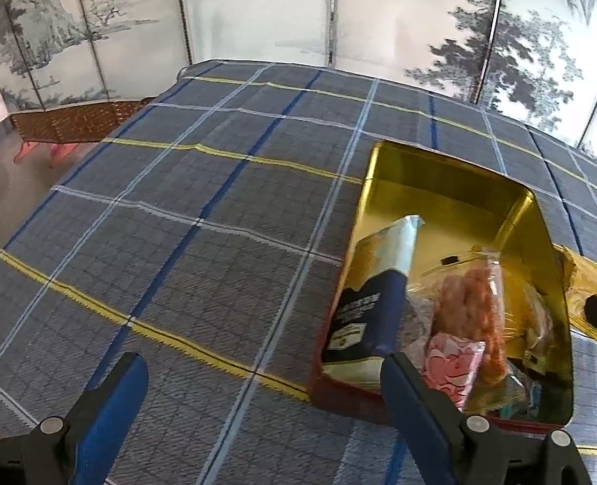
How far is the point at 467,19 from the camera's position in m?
0.714

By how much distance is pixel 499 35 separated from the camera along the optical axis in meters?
0.707

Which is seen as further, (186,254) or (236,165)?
(236,165)

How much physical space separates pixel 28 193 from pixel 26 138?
0.533m

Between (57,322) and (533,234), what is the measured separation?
1.397 feet

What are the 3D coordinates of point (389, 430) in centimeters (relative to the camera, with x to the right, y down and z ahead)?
(5.9, 11.4, 17.5)

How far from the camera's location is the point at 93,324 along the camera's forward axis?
0.211m

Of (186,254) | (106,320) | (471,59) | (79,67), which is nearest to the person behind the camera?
(106,320)

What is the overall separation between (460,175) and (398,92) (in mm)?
298

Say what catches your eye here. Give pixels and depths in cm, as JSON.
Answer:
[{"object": "rectangular tin", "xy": [453, 192], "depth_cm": 31.2}]

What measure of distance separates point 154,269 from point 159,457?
0.148 meters

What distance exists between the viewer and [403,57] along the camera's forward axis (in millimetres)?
890

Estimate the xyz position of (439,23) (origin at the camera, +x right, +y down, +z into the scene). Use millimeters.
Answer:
(435, -652, 760)

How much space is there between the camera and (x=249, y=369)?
20.0 cm

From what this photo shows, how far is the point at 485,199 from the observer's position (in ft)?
0.996

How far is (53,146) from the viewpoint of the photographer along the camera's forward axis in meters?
1.603

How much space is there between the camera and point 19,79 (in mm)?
1148

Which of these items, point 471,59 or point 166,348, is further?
point 471,59
